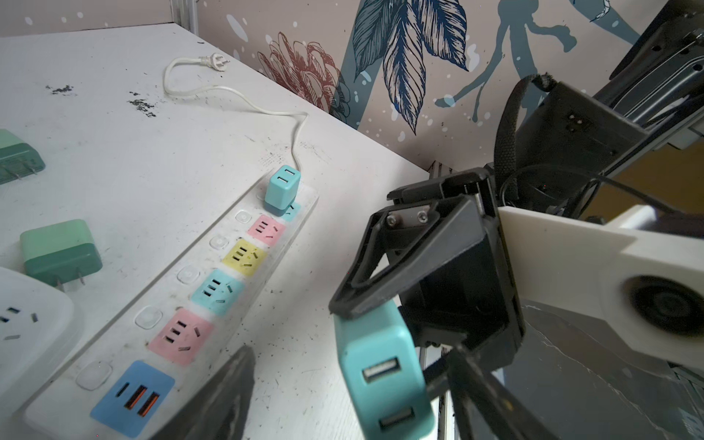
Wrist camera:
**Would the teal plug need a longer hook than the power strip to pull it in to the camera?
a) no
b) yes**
a)

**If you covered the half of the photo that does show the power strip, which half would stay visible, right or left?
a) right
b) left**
a)

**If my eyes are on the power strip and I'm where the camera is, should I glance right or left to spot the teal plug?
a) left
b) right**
b)

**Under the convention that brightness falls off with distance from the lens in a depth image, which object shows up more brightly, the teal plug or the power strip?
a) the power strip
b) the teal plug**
b)

